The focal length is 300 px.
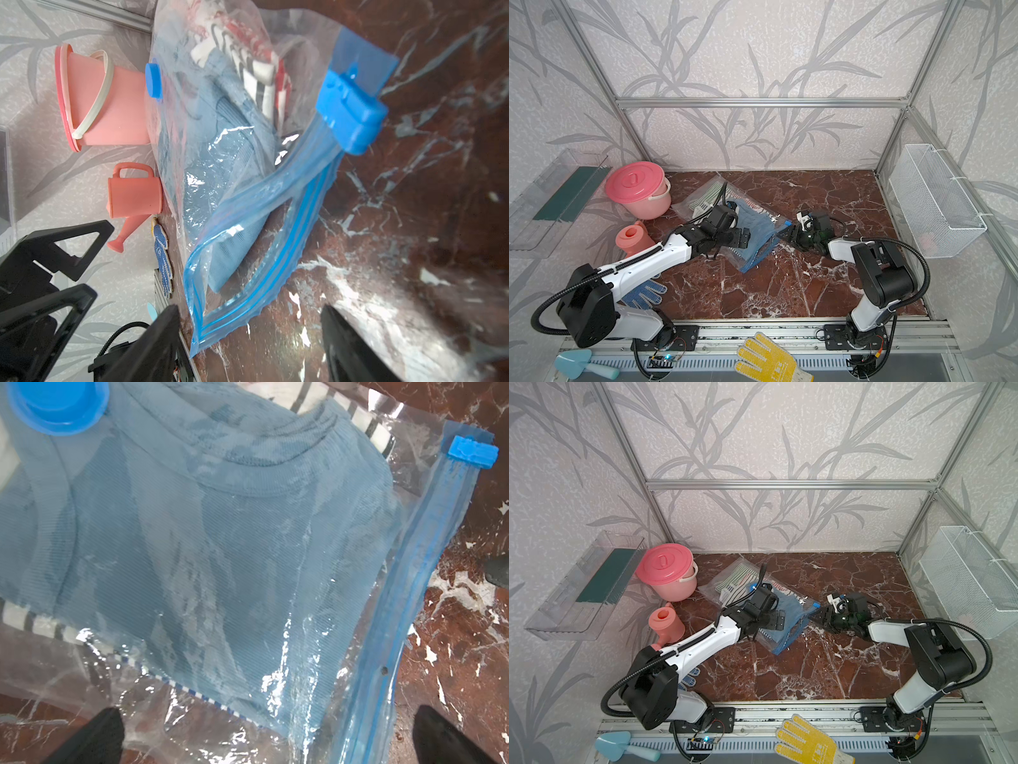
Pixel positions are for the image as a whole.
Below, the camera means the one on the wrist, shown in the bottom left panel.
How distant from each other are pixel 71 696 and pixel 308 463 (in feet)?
0.69

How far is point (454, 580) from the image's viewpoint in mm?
237

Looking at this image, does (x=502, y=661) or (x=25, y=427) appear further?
(x=502, y=661)

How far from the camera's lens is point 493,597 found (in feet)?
0.78

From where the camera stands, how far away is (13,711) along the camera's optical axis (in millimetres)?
197

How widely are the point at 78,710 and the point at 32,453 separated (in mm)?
152

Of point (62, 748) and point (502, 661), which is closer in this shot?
point (62, 748)

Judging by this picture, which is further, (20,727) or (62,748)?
(20,727)

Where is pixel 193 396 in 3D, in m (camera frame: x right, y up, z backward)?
(-0.040, 0.110, -0.192)

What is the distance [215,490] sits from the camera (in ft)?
0.61

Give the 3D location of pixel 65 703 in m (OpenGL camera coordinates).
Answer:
(-0.121, -0.078, -0.200)

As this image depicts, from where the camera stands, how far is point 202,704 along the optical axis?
0.20 m

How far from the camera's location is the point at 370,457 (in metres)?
0.21

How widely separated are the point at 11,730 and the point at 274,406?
0.26 meters

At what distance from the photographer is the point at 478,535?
0.24 meters

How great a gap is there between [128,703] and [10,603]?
3.70 inches

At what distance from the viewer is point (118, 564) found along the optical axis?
18.6cm
